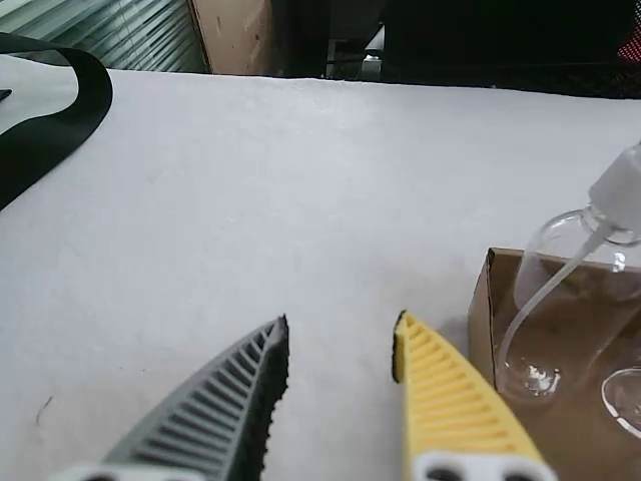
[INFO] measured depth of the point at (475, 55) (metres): 0.576
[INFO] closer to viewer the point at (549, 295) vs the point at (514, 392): point at (549, 295)
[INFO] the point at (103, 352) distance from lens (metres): 0.260
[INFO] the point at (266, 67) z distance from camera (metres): 1.360
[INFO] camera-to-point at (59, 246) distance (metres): 0.319
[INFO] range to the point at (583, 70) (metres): 0.543
